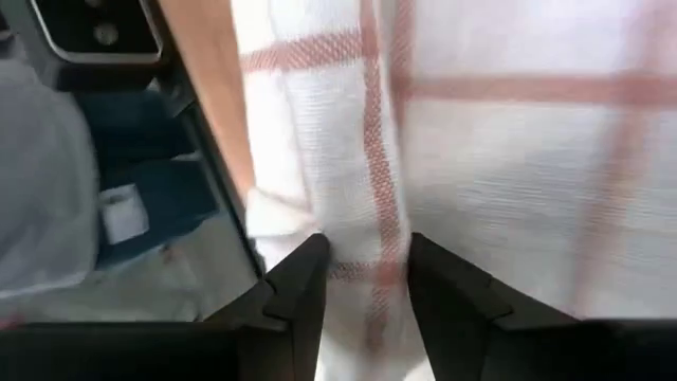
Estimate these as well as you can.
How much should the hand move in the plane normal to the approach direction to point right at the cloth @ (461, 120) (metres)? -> It's 0.027 metres to the right and 0.040 metres up.
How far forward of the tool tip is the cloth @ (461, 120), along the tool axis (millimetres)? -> 9 millimetres from the fingertips.
